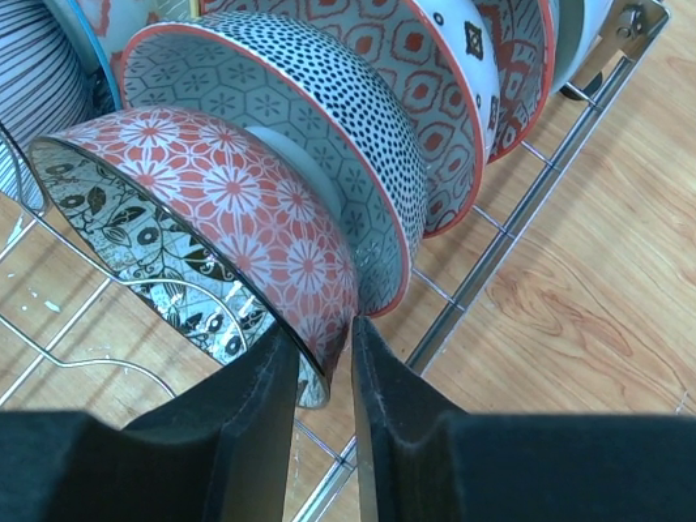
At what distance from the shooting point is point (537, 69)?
0.566ft

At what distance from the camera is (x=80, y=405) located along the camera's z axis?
0.237 m

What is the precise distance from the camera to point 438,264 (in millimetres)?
261

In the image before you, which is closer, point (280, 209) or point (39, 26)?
point (280, 209)

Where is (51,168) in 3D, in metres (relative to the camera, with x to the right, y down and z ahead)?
(-0.092, -0.029, 0.156)

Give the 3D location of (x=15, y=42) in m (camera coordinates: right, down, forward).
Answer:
(-0.101, -0.067, 0.152)

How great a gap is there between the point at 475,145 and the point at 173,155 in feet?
0.265

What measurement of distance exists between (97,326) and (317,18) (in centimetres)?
17.5

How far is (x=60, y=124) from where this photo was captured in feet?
0.558

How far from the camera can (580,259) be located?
26.6cm

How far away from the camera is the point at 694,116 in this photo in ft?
0.939

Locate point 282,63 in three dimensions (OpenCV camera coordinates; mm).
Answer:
(-16, -47, 121)

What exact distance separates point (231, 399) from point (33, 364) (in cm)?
20.5

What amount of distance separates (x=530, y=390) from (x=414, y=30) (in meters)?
0.176

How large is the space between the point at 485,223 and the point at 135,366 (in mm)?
189

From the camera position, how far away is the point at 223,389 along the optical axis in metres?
0.089

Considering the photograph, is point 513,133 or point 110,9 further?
point 513,133

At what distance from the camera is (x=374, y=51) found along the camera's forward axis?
207 mm

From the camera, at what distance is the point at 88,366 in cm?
24.1

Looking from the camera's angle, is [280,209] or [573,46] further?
[573,46]

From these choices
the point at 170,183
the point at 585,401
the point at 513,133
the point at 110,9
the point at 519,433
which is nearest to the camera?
the point at 519,433

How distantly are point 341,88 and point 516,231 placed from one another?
10.2 centimetres

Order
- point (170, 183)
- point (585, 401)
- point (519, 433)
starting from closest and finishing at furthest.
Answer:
point (519, 433) < point (170, 183) < point (585, 401)
